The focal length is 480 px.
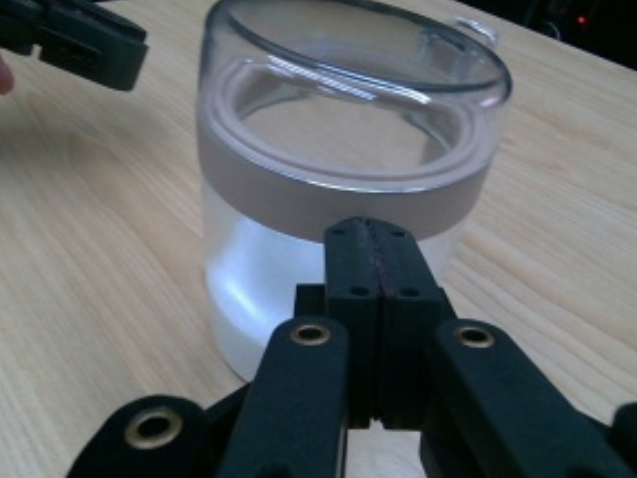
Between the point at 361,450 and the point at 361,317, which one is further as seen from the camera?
the point at 361,450

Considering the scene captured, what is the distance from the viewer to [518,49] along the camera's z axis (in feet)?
1.477

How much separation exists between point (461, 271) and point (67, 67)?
19.5 centimetres

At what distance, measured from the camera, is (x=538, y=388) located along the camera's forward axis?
61 millimetres

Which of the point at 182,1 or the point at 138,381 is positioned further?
the point at 182,1

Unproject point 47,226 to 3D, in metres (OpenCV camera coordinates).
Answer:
(-0.118, -0.005, 0.210)

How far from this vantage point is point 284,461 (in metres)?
0.050

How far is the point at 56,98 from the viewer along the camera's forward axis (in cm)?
29.1

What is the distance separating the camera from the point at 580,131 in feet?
1.111

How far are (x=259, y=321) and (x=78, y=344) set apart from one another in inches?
2.69

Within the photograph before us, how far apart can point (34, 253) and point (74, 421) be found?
0.081 metres

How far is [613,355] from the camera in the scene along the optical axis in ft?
0.633

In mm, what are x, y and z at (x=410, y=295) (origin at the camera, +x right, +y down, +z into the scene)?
(15, 9, 81)

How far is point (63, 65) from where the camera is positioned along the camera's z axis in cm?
20.6

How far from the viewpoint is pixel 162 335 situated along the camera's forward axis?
0.577 feet

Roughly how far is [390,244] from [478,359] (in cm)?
3.5

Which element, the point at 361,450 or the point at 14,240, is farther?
the point at 14,240

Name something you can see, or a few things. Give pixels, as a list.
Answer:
- jar (343, 200)
